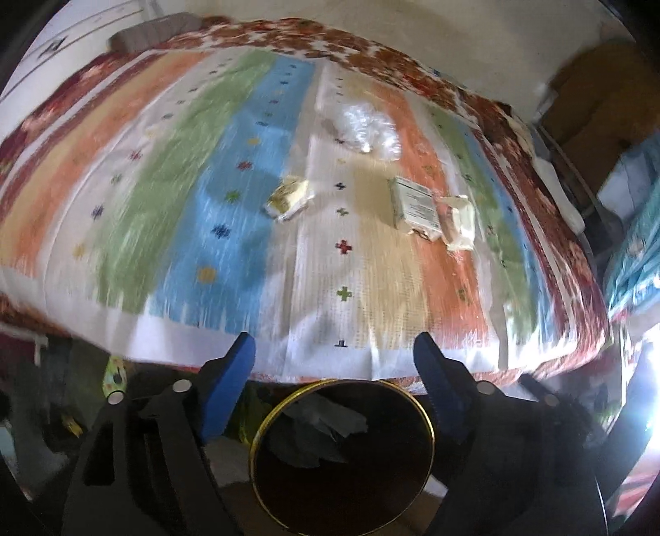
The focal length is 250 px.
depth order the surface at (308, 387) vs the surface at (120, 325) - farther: the surface at (308, 387)
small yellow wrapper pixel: (288, 198)
